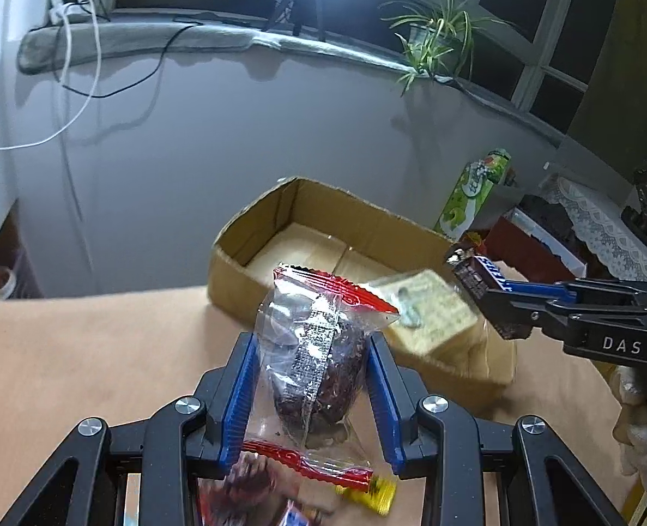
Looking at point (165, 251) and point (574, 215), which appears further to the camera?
point (574, 215)

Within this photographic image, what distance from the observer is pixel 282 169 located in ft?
2.216

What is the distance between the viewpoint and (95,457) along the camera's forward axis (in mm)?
51

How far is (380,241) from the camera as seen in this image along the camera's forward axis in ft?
1.214

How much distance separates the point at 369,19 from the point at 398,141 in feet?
2.875

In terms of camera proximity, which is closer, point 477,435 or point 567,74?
point 477,435

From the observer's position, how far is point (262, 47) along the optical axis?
1.600 ft

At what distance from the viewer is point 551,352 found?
13.74 inches

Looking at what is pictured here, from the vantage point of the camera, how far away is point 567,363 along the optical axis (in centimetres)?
34.1

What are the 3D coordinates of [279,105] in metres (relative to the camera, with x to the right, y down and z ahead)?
(-0.081, -0.296, 0.579)

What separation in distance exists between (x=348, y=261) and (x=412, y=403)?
0.288 m

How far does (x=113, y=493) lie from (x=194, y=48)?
23.19 inches

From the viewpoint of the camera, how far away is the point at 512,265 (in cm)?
80.5

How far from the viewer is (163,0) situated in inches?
33.26

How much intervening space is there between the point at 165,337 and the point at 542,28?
7.800 ft

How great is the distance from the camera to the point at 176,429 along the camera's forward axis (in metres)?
0.065

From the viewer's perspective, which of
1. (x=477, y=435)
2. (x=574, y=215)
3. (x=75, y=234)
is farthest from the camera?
(x=574, y=215)

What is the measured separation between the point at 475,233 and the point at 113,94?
0.933m

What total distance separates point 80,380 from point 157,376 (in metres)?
0.061

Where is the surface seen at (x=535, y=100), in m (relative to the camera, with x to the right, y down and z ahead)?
(1.393, -1.044, 1.673)

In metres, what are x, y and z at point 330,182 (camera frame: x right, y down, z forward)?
(0.017, -0.181, 0.746)

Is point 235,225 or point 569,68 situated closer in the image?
point 235,225

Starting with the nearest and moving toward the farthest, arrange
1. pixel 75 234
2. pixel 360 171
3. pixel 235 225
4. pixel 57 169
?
pixel 235 225
pixel 57 169
pixel 75 234
pixel 360 171
